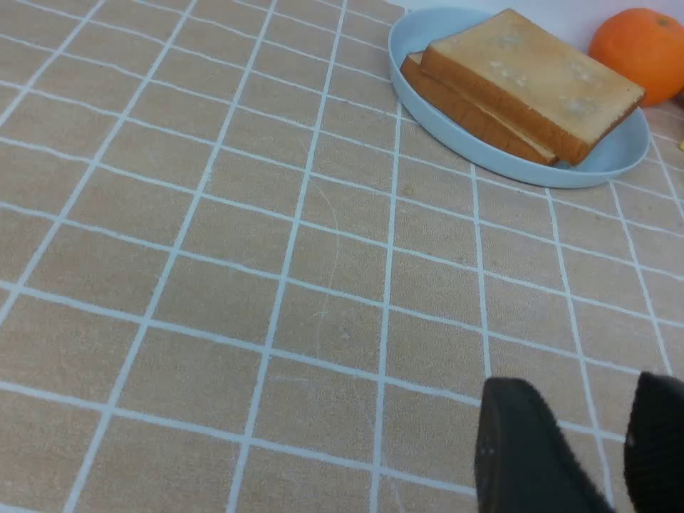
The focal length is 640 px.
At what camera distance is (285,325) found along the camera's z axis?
0.259m

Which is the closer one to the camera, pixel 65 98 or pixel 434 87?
pixel 65 98

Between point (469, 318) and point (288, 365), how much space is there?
0.307 ft

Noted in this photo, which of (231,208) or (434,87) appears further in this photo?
(434,87)

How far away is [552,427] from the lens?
9.8 cm

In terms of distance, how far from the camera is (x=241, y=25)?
0.425 m

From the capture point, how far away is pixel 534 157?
381 mm

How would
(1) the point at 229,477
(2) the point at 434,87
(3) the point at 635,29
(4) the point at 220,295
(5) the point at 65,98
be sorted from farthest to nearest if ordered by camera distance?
(3) the point at 635,29 → (2) the point at 434,87 → (5) the point at 65,98 → (4) the point at 220,295 → (1) the point at 229,477

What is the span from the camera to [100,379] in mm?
218

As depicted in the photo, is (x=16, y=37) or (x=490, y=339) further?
(x=16, y=37)

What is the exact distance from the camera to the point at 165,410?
0.714ft

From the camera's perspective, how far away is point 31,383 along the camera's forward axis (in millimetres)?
210

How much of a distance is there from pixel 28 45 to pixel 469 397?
28.7 centimetres

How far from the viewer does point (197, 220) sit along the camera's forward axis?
0.287 m

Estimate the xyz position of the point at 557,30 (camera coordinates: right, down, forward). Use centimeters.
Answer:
(17.9, -18.7, 54.1)

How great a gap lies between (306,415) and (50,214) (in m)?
0.134

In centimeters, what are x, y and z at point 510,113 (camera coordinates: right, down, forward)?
(10.0, -8.5, 38.4)

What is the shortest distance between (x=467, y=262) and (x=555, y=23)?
31.1cm

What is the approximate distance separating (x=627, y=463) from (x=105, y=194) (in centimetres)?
23.6

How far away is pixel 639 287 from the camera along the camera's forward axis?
1.147 ft

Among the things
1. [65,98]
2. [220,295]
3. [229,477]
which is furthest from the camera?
[65,98]

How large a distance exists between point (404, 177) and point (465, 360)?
122mm

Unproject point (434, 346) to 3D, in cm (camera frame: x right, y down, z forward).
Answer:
(4.0, 3.9, 27.6)
